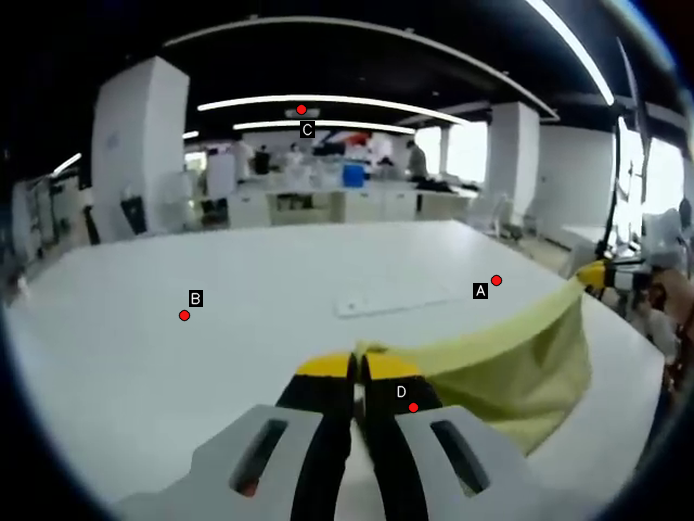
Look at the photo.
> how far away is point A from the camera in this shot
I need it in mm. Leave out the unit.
538
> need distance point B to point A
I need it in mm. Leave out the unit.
743
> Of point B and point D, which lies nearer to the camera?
point D
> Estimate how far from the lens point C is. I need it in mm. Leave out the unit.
5091
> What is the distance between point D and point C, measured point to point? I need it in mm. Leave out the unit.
6526
